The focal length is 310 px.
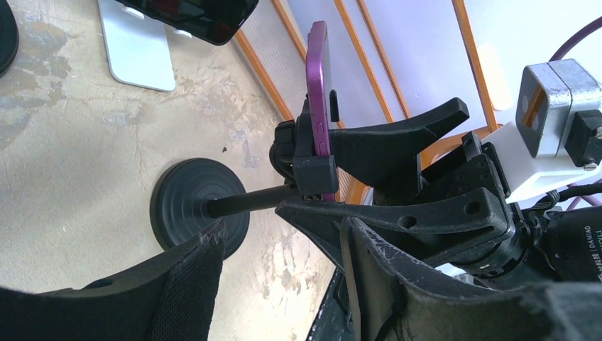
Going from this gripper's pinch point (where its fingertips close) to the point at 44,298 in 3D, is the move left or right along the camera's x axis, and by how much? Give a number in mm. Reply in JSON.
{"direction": "left", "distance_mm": 32}

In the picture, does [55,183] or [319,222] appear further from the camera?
[55,183]

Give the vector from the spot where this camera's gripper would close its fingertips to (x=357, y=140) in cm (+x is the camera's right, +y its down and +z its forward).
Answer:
(4.7, -5.0, 8.2)

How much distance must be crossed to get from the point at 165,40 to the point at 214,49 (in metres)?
0.085

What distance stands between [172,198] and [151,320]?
9.30 inches

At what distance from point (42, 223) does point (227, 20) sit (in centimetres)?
24.8

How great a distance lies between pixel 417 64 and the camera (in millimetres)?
665

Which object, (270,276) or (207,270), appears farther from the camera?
(270,276)

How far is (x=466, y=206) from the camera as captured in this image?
0.154 m

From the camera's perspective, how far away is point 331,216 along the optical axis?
184mm

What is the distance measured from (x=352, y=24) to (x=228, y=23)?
0.595ft

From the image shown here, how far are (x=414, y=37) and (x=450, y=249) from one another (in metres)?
0.605

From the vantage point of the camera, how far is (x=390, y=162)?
0.789 ft

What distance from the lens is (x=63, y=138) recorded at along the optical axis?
0.772 feet

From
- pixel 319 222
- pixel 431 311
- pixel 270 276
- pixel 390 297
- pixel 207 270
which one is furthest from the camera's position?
pixel 270 276

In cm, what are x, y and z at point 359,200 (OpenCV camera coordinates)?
(10.9, 5.5, 61.8)

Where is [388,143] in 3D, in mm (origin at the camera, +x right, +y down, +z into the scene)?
(62, -22, 229)

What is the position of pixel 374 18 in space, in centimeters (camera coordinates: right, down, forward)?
(14.9, -33.3, 65.4)

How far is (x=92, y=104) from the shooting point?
0.260m

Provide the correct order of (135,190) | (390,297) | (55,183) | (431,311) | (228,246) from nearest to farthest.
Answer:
(431,311) < (390,297) < (55,183) < (135,190) < (228,246)

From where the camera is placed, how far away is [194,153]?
0.338 metres

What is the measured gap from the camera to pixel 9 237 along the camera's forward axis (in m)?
0.197

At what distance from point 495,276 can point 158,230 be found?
27.6cm

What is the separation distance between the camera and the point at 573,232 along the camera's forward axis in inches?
7.19

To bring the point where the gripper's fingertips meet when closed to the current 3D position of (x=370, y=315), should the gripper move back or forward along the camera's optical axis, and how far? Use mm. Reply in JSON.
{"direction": "back", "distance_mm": 38}

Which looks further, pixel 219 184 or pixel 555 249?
pixel 219 184

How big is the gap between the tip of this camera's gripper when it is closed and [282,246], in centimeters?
29.4
